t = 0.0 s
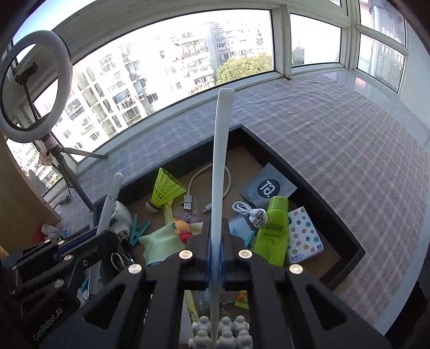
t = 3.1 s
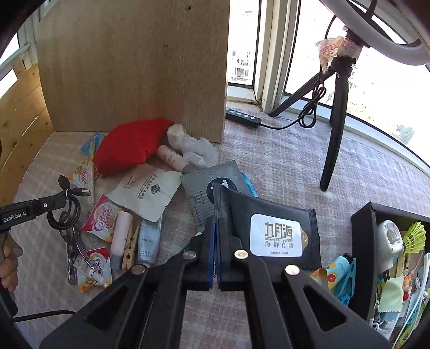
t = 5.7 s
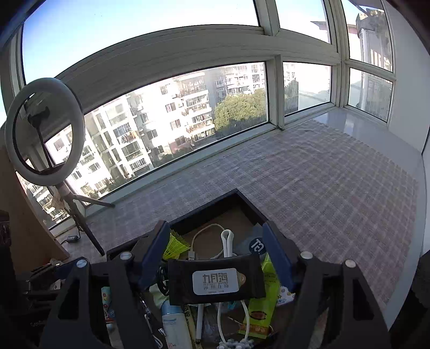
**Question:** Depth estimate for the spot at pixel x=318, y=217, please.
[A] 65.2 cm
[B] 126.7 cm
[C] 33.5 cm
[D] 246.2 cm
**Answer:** [C]

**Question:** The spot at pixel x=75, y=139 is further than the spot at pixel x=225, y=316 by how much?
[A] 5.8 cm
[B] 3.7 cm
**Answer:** [B]

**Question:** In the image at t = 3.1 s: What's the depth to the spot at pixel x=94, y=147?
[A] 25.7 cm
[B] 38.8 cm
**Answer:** [A]

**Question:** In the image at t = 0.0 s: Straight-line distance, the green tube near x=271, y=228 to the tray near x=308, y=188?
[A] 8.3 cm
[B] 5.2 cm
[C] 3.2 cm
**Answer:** [A]

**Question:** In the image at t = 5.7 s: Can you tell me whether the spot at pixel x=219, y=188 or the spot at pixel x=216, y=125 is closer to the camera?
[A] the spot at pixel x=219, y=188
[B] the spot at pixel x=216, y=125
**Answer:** [A]

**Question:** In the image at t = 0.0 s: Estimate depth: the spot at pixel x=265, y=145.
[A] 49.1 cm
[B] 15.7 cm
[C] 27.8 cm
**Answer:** [C]

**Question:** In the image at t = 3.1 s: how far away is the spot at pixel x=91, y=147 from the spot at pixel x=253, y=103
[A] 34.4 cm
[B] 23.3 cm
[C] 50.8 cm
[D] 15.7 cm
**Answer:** [A]

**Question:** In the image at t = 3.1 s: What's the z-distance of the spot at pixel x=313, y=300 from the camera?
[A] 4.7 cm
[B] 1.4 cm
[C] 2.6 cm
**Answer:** [A]

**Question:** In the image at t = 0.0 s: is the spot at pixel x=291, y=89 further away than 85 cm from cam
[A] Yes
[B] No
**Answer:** [B]

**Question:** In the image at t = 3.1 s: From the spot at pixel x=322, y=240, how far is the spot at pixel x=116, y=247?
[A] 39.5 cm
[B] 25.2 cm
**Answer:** [B]

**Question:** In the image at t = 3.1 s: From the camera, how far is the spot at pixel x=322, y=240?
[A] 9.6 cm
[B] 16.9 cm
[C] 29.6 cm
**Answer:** [B]

